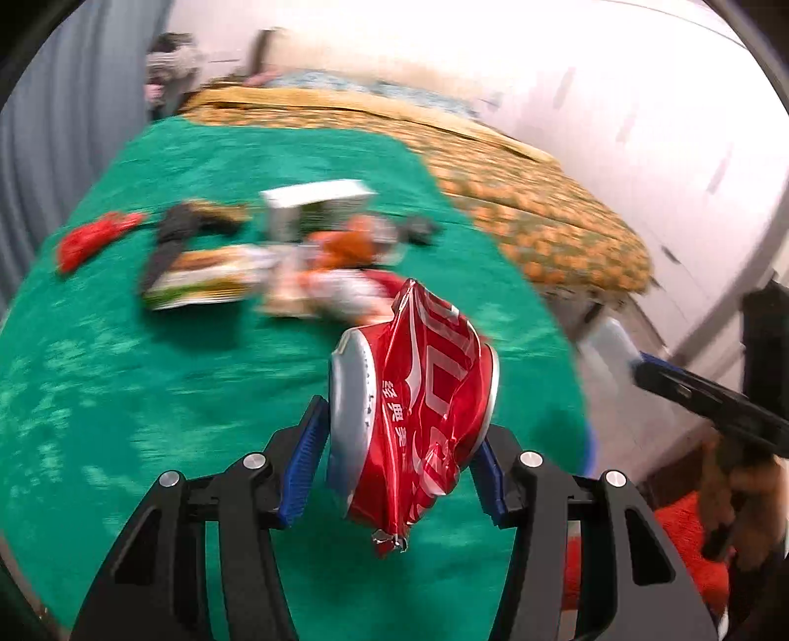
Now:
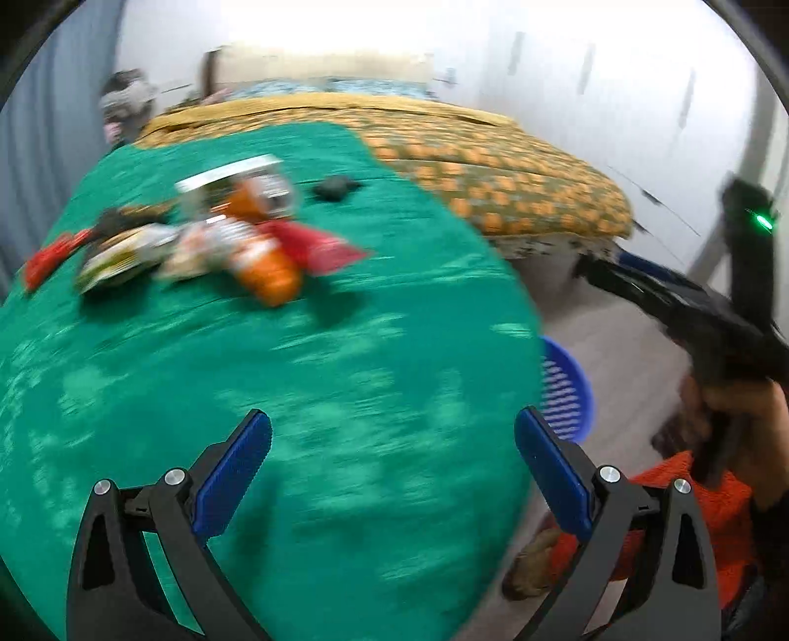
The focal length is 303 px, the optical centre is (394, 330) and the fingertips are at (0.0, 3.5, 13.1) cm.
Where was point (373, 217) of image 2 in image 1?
[459, 274]
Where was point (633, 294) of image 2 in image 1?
[679, 394]
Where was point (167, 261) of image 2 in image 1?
[269, 295]
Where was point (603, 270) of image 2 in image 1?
[651, 370]
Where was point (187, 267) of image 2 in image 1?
[296, 309]
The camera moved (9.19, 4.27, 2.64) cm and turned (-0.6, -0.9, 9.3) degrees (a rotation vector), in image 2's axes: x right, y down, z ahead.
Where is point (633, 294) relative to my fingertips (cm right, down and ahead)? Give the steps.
In image 1: (679, 394)
Lens distortion: too large to triangulate
Depth: about 12.4 cm
Right of the camera: about 12.8 cm
Down from the camera: about -2.0 cm
From the fingertips = (right, down, depth) - fingertips = (12.8, -2.0, 12.4) - (0.0, 3.5, 13.1) = (12.8, -5.5, -0.7) cm
Between the fingers? no
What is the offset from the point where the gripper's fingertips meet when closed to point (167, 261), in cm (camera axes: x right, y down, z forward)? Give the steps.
In image 1: (269, 295)
Lens distortion: too large to triangulate
Depth: about 19.2 cm
Right of the camera: about -18.5 cm
Down from the camera: about -5.7 cm
From the fingertips = (right, down, depth) - fingertips = (-18.5, -5.7, 19.2) - (0.0, 3.5, 13.1) = (-18.5, -9.2, 6.1) cm
Between the fingers? no
